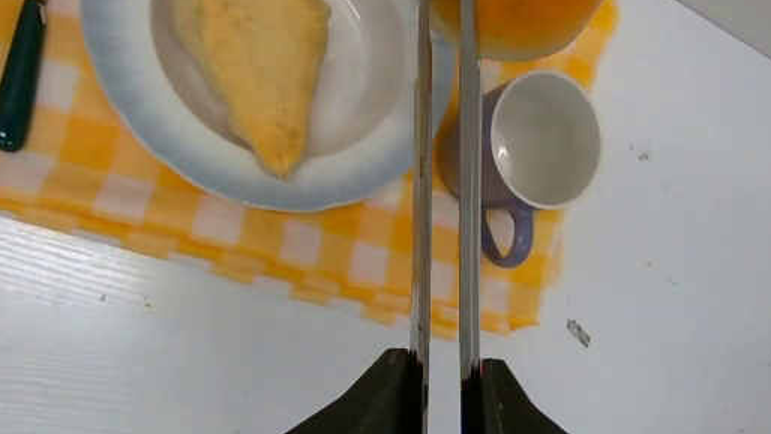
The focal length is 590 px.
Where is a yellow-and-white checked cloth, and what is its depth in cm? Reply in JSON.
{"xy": [83, 177], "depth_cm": 32.0}
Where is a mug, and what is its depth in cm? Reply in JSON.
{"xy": [539, 120], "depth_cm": 38.7}
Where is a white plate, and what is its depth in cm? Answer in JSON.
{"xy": [363, 110], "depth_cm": 37.4}
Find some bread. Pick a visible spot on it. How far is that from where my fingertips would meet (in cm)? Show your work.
Where the fingertips would meet: pixel (444, 366), depth ≈ 14.9 cm
Bread: pixel (252, 12), depth ≈ 30.8 cm
Forward = object depth − fingertip depth = 30.8 − 14.9 = 15.9 cm
Right of the fingertips ≈ -10.8 cm
Down from the fingertips ≈ -16.8 cm
Distance = √(forward² + right² + down²) = √(15.9² + (-10.8)² + (-16.8)²) = 25.5 cm
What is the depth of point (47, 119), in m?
0.315
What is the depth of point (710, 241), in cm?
56.2
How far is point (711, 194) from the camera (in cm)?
55.9
